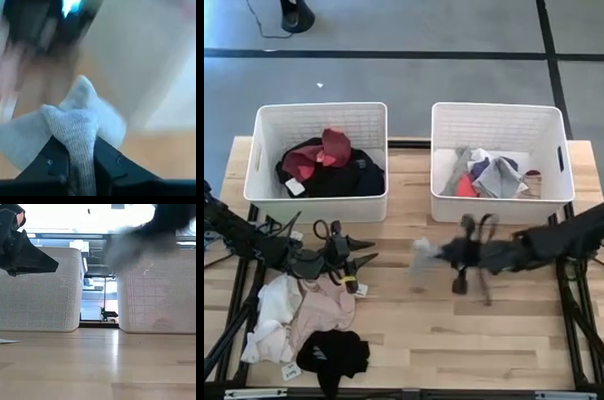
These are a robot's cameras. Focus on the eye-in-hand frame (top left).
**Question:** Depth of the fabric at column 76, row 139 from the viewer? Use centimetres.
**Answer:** 8.3 cm

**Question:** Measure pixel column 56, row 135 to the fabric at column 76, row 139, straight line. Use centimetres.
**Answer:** 1.0 cm

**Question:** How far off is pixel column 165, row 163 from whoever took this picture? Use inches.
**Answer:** 13.9 in

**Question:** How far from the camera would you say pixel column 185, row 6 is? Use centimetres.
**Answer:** 22.7 cm

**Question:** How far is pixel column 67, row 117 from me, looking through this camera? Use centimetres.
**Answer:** 9.3 cm

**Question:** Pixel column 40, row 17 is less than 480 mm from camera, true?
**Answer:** yes

